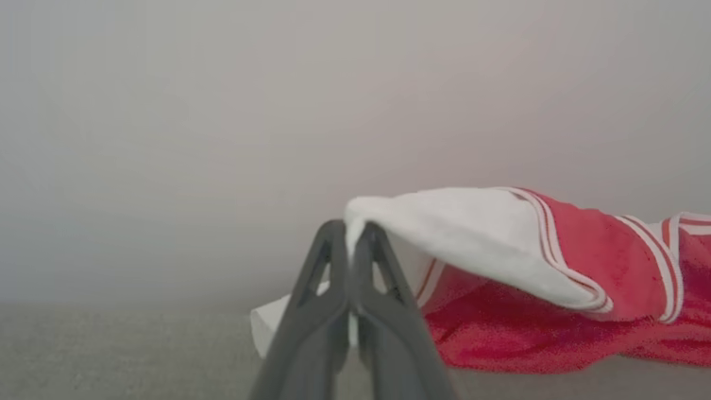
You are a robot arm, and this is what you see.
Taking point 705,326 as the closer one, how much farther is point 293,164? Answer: I'd say 2.9 inches.
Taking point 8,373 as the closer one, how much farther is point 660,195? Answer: I'd say 5.8 inches.
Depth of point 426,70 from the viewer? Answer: That's 12.3 inches.
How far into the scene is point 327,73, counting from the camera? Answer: Roughly 12.1 inches from the viewpoint.
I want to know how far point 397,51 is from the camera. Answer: About 12.2 inches from the camera.
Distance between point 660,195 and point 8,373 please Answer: About 16.3 inches.
